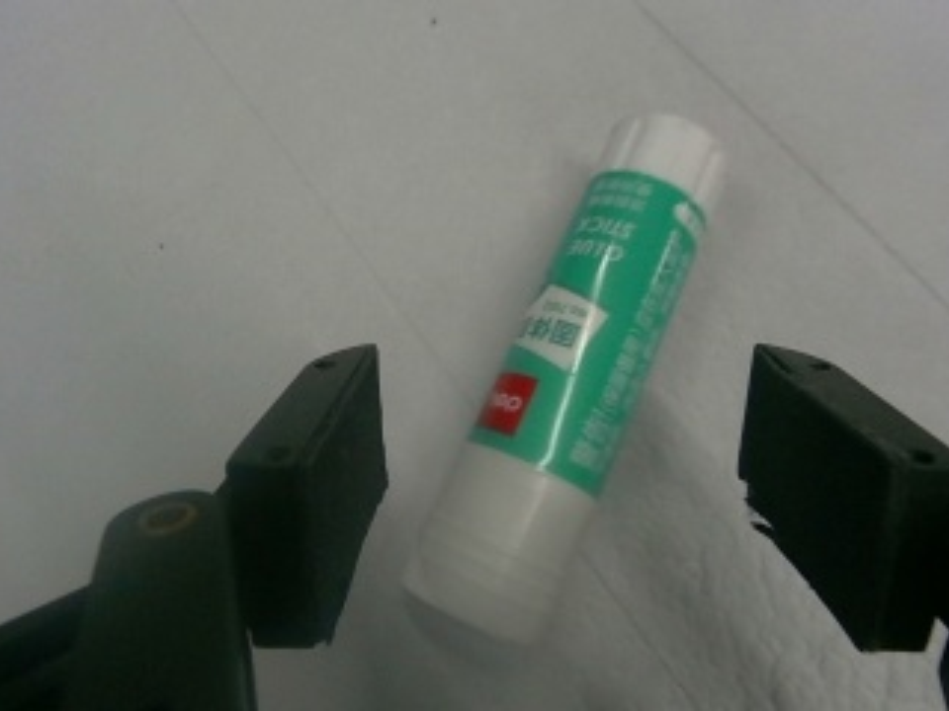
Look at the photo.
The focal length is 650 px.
[request] Measure the width of the glue stick located at (576, 380) from the image. Report lengths in cm. Round it.
[reply] about 2 cm
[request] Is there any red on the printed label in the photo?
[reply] Yes, the label has a small red patch on it.
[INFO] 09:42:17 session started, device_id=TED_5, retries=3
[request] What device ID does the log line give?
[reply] TED_5
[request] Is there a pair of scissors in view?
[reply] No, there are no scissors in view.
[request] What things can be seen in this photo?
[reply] A glue stick, dark gripper fingers, a white surface
